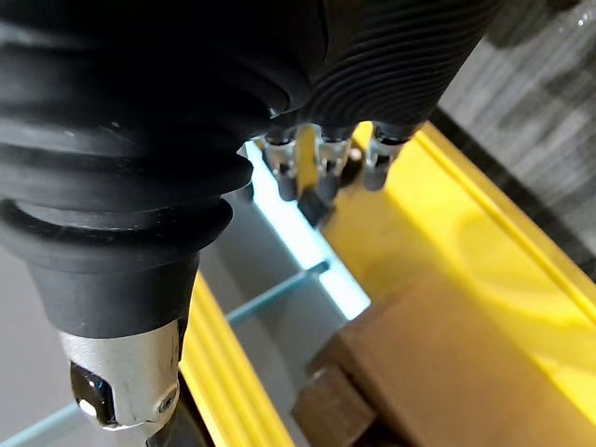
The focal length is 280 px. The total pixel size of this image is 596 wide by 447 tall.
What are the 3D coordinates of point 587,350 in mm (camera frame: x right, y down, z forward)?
(440, 170, 404)

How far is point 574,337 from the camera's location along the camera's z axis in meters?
0.412

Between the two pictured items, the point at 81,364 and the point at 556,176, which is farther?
the point at 556,176

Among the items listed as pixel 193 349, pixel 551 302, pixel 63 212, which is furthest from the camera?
pixel 551 302

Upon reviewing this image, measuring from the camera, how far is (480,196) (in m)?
0.459

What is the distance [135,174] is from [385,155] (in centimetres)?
13.9

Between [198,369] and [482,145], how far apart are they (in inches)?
26.52

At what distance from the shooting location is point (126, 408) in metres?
0.069

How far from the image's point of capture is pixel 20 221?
47 mm

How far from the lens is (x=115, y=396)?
66 millimetres

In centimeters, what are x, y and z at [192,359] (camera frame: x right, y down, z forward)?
(-8.8, 11.3, 25.6)

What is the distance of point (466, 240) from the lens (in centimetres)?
49.1

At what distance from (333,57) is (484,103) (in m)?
0.656

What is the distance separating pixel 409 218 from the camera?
56.9 centimetres

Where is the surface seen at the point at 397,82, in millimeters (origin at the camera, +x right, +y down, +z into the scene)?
(35, -50, 92)

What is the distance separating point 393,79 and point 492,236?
1.540 ft

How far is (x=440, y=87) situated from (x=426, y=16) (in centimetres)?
3.8

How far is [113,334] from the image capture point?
2.39 inches

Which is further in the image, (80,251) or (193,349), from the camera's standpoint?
(193,349)

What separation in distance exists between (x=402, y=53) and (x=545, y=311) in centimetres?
53.4

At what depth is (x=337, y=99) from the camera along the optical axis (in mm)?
96

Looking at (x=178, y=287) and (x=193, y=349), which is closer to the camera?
(x=178, y=287)

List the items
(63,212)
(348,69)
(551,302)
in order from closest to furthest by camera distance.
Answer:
(63,212) → (348,69) → (551,302)
